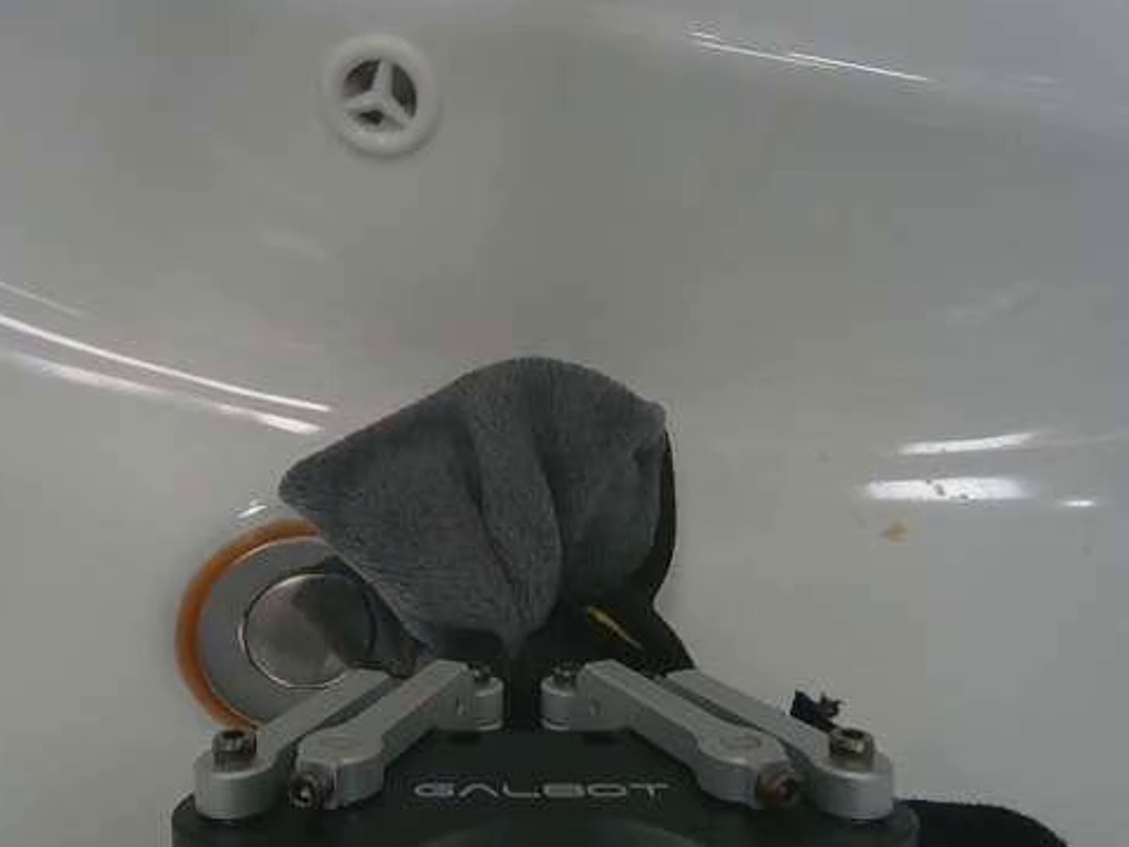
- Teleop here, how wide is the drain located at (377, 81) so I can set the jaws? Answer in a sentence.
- Edge to edge, the drain located at (377, 81) spans 26 mm.
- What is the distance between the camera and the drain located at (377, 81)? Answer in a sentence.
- Seen from the camera, the drain located at (377, 81) lies at a depth of 205 mm.
